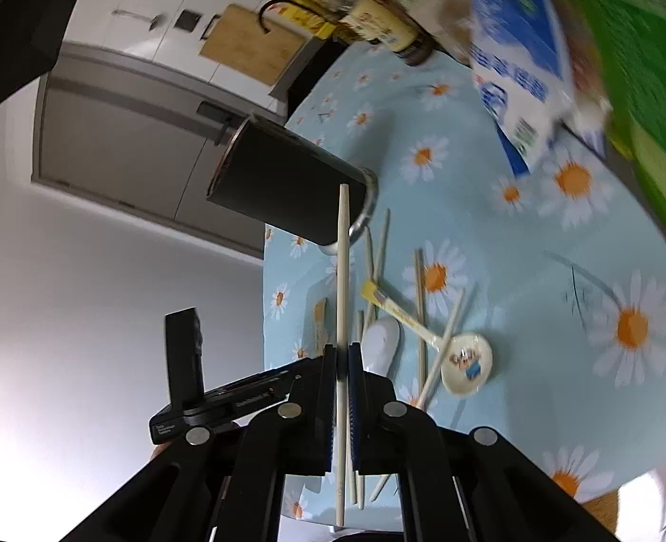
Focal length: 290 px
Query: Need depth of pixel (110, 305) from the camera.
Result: 1162 millimetres, roughly.
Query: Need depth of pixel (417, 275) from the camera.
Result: 241 millimetres, roughly.
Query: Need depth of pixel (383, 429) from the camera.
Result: 74 millimetres, roughly.
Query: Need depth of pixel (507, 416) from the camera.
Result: 142 millimetres, roughly.
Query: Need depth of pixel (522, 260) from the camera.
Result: 167 millimetres, roughly.
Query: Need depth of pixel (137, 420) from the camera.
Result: 968 millimetres, roughly.
